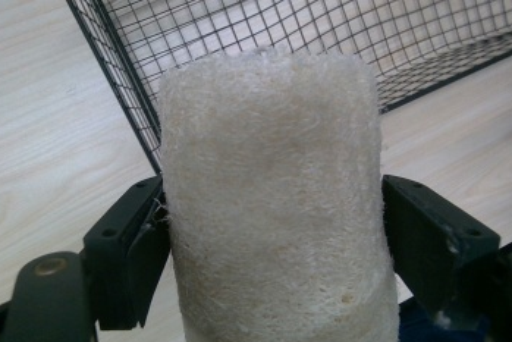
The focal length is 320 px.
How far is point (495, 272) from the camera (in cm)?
6.6
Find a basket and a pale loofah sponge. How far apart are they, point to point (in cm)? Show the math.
Basket: at (427, 41), depth: about 27.3 cm
Pale loofah sponge: at (272, 147), depth: about 6.9 cm
Offset across the image: about 18.7 cm
Depth offset = 27.3 - 6.9 = 20.4 cm
Straight-line distance = sqrt(offset across the image^2 + depth offset^2) = sqrt(18.7^2 + 20.4^2) = 27.7 cm
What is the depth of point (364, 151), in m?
0.076
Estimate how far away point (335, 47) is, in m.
0.261
